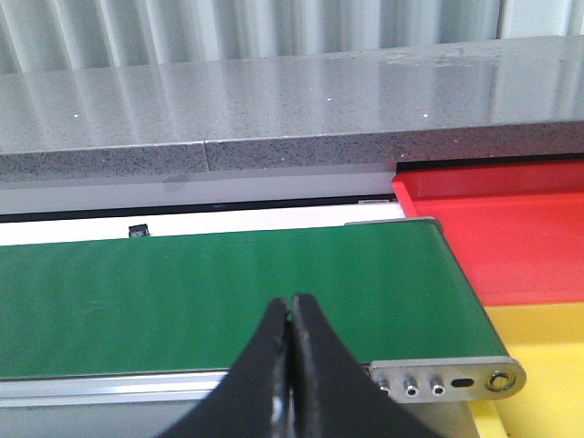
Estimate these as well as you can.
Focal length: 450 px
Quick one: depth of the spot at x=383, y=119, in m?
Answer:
The camera is 0.539 metres from the spot at x=383, y=119.
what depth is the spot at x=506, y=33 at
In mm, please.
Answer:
Maybe 918 millimetres.
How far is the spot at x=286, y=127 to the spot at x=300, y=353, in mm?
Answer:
Just about 470 millimetres.
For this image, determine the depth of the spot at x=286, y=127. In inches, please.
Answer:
Maybe 21.3 inches.
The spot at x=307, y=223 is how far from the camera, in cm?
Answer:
Somewhere near 52.4 centimetres.
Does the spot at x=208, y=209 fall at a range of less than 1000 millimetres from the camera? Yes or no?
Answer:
Yes
